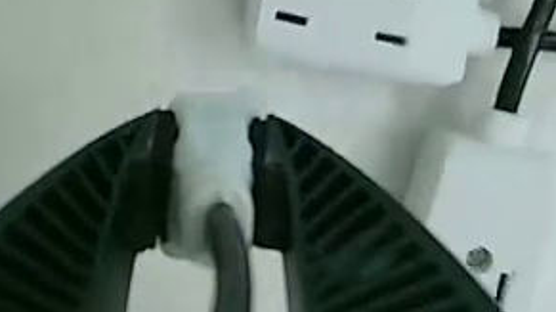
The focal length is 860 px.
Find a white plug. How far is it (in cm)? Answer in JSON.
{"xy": [480, 190], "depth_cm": 20.1}
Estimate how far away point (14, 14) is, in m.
0.206
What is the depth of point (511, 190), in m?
0.200
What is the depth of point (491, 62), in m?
0.204
